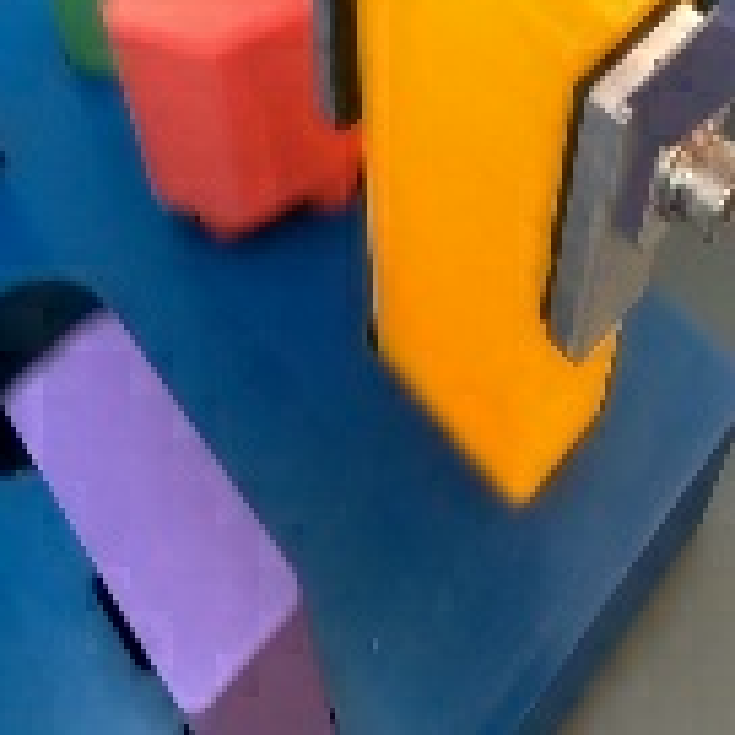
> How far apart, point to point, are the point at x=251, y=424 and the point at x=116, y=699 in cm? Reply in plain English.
I get 5.2 cm.
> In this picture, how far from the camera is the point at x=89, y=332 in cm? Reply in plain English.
About 14.2 cm from the camera.
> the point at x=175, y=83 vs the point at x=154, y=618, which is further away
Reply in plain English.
The point at x=175, y=83 is further away.
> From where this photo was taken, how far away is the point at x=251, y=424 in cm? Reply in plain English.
I'd say 19.3 cm.
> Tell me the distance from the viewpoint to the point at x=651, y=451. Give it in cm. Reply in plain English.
The point at x=651, y=451 sits about 18.3 cm away.
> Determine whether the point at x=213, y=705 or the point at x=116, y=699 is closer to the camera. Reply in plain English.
The point at x=213, y=705 is closest.
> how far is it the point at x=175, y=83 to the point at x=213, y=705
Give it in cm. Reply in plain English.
About 10.5 cm apart.
